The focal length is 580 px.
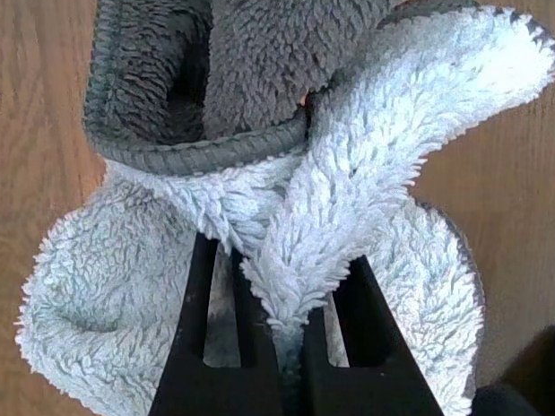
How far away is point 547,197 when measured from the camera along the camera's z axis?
516 millimetres

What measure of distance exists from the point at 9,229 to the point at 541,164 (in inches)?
17.93

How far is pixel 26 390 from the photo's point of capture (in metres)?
0.566

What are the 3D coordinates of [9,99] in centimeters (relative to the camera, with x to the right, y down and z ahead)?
(-21.5, -8.7, 44.7)

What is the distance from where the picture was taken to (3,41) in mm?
429

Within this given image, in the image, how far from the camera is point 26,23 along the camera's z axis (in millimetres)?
426

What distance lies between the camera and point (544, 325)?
0.568 m

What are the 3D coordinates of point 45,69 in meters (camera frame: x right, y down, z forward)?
(-0.182, -0.109, 0.441)

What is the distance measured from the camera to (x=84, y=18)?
432 millimetres

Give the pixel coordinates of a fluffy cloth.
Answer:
(275,164)

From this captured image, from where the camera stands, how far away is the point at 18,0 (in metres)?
0.419

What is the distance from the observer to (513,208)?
0.517m
